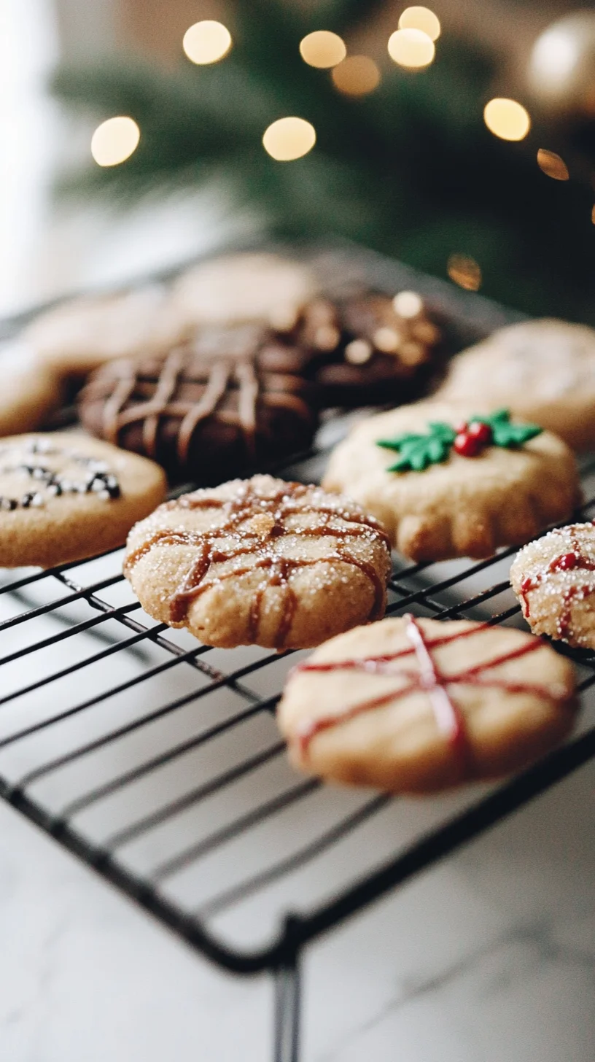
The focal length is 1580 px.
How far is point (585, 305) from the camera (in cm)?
46.4
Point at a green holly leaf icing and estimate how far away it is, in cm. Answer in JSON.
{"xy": [446, 437], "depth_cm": 41.4}
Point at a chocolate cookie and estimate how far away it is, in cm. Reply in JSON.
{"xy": [204, 405], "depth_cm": 43.6}
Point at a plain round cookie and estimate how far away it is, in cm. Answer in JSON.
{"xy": [426, 705], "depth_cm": 31.8}
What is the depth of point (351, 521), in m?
0.383
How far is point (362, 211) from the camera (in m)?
0.487
